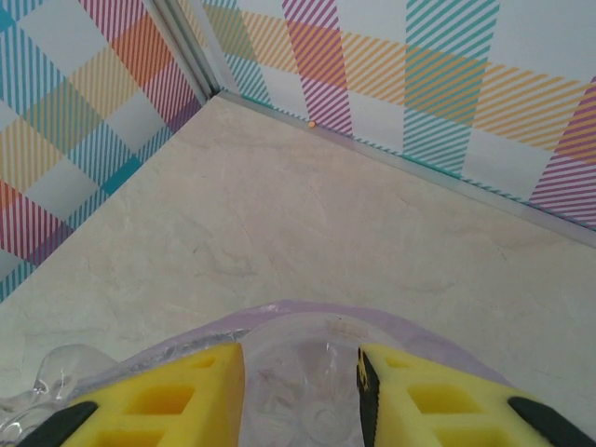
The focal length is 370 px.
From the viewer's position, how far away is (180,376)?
0.073 meters

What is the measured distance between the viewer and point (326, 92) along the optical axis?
0.542 m

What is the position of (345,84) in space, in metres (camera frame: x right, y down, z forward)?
(0.071, -0.194, 0.504)

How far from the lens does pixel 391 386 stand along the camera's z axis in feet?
0.222

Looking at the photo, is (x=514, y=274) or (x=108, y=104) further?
(x=108, y=104)

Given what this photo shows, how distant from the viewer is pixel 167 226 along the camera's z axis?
565 mm

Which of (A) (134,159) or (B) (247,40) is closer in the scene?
(B) (247,40)

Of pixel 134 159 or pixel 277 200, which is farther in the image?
pixel 134 159

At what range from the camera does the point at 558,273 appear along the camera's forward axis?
39.4 cm

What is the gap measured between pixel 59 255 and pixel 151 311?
0.221 meters

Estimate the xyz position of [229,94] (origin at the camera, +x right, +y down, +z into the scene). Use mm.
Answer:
(-126, -256, 716)

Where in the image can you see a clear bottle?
[303, 392]

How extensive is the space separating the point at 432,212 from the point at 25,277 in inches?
26.64

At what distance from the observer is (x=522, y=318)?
0.380 meters

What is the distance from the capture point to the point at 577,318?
1.207 ft

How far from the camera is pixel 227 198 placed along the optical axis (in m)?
0.563

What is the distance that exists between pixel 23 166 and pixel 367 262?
534 mm

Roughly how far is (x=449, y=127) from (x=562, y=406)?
0.313 metres
